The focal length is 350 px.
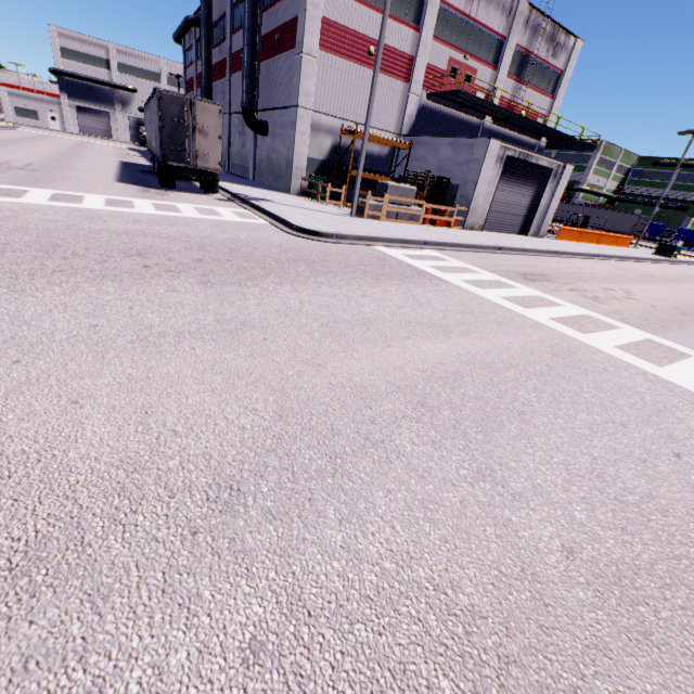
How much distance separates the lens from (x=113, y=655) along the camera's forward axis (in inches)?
64.9

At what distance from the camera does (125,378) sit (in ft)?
11.5

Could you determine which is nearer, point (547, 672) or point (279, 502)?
point (547, 672)

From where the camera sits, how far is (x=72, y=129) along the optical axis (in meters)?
62.8

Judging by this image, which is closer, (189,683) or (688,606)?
(189,683)

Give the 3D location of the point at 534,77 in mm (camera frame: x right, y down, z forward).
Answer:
(15506, -22338, 28766)

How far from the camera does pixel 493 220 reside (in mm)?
22906

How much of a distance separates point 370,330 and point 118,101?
280 feet

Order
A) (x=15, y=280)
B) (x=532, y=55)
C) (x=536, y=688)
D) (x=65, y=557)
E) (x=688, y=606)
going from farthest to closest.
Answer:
(x=532, y=55) → (x=15, y=280) → (x=688, y=606) → (x=65, y=557) → (x=536, y=688)

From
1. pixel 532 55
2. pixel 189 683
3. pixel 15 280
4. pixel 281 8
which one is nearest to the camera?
pixel 189 683

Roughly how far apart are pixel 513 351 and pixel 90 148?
46.4 m

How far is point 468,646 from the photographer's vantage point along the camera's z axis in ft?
6.32

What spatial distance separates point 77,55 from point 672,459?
296 feet

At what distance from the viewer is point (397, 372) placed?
455 cm

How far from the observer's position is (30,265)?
5691 millimetres

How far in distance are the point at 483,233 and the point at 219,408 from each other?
71.0ft

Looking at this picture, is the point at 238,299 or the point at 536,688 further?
the point at 238,299

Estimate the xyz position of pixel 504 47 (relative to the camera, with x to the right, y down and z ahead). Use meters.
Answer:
(11.76, -22.34, 25.86)

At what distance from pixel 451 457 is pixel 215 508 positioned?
82.5 inches

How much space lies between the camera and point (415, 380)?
14.6 feet

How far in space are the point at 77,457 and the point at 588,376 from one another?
649 cm

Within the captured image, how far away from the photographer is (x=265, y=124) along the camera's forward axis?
24.9 metres

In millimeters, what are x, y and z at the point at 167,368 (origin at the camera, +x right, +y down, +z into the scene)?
(-1956, 230, 3781)
